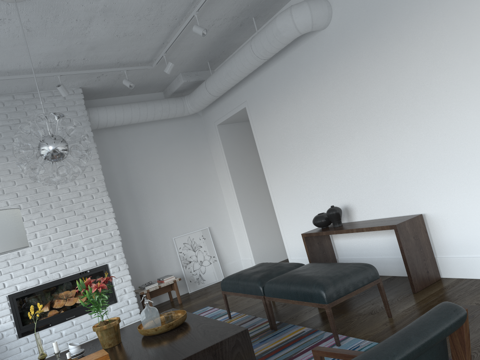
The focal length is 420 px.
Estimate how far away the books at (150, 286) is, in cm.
583.7
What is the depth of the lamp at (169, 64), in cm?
507.8
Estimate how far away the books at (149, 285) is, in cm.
584.6
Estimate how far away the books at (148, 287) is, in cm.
584.7
